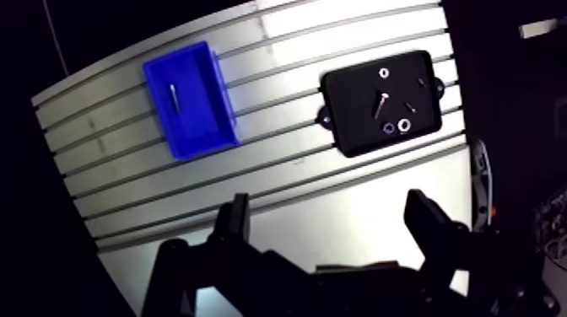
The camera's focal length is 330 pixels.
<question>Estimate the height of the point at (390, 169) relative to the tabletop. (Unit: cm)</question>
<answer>0 centimeters</answer>
